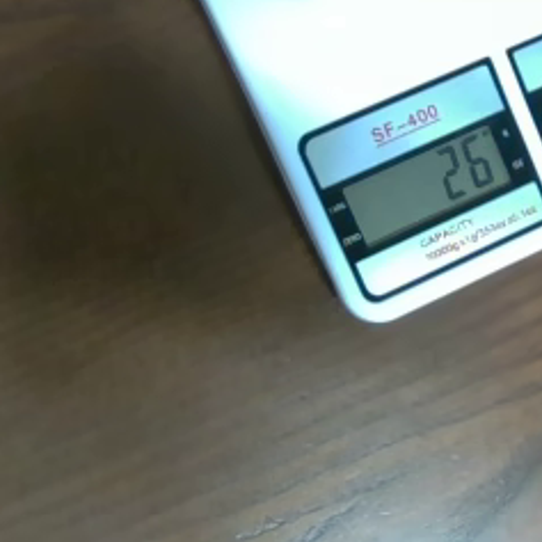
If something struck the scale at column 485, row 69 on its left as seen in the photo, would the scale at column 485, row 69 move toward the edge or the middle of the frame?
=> The edge.
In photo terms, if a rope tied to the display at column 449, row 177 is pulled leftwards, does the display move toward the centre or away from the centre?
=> Toward the centre.
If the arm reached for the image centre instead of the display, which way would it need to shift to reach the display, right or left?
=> Right.
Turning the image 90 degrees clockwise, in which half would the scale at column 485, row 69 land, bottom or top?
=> Bottom.
